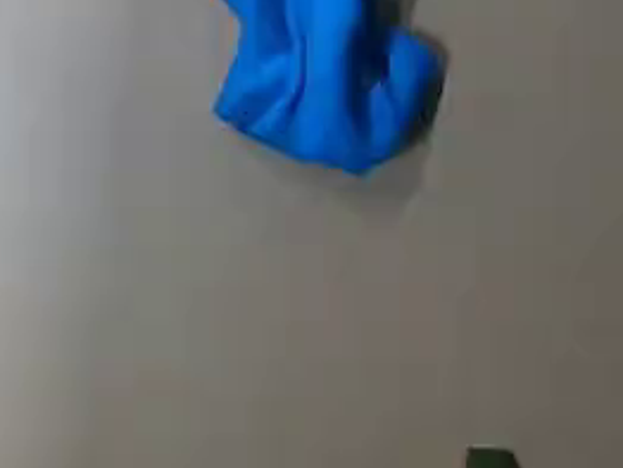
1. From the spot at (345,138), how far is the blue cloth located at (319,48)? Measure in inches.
2.1
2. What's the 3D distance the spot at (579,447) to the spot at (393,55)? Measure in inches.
11.3
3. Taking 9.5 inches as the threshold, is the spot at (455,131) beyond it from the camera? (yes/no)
Yes.
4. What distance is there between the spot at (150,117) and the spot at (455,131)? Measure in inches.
7.2
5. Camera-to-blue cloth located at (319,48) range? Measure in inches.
19.6
